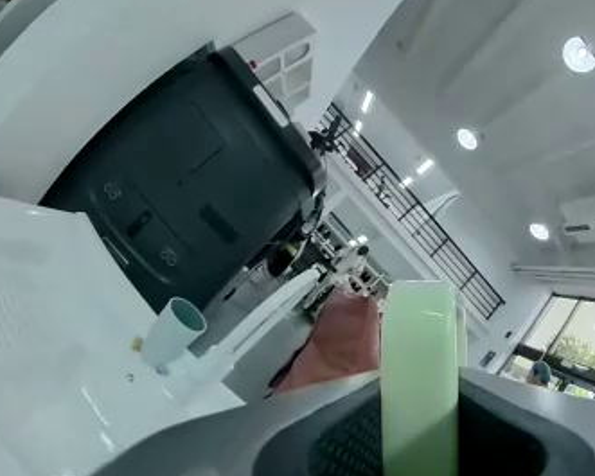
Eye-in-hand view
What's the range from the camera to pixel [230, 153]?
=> approx. 76.7 cm
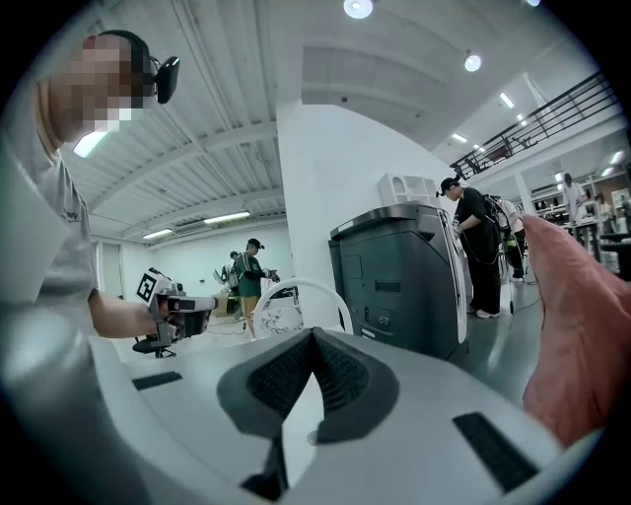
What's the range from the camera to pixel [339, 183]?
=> approx. 191.2 cm
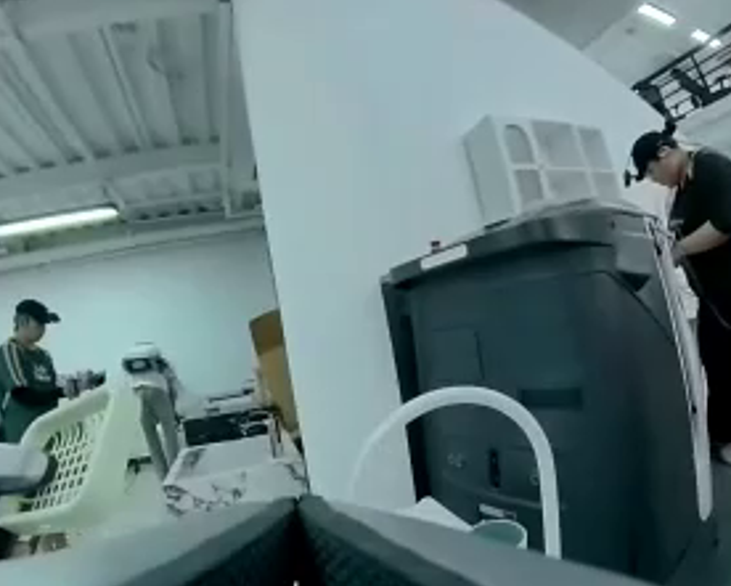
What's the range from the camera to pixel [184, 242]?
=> approx. 367.4 cm
